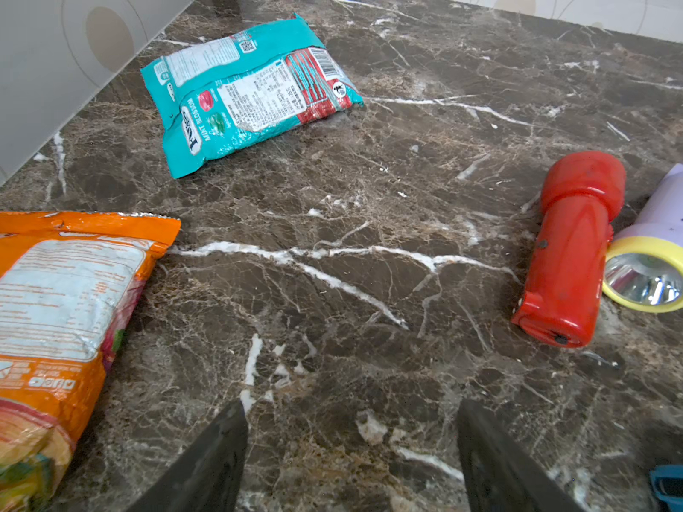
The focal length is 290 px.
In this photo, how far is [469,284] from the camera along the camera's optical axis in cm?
18.9

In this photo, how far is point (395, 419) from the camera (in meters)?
0.153

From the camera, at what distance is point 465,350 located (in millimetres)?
169

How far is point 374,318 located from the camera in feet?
0.582

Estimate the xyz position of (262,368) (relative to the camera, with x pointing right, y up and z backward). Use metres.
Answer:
(-0.044, -0.059, -0.164)

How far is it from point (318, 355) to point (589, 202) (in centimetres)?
19.0

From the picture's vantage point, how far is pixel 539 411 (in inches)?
6.10

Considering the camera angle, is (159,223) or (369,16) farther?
(369,16)

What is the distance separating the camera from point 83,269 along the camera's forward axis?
0.517 feet

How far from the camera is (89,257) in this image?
161 millimetres

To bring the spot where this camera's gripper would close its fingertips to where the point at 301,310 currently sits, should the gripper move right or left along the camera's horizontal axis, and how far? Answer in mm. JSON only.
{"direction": "left", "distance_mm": 28}

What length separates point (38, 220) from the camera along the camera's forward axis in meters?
0.178

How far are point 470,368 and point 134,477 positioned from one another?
0.590 ft

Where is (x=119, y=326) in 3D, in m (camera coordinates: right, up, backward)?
(-0.119, -0.035, -0.158)

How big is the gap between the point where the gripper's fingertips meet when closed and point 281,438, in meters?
0.074

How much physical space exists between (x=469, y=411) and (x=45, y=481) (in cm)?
18.1

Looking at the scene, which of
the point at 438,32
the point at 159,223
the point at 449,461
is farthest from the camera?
the point at 438,32

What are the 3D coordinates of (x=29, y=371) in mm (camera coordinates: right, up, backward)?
(-139, -49, -133)

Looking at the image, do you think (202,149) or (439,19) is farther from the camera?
(439,19)

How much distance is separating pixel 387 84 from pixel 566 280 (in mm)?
229

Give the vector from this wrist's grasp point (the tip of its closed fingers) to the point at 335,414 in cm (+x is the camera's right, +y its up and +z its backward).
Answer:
(-0.6, -2.9, -5.8)

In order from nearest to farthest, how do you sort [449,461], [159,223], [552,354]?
[449,461] < [552,354] < [159,223]

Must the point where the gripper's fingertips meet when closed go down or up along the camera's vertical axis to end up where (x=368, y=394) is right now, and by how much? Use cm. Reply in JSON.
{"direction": "down", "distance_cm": 2.1}

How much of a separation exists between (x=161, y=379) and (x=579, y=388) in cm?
23.6

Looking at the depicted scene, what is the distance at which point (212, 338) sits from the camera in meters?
0.171

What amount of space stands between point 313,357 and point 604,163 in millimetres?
216
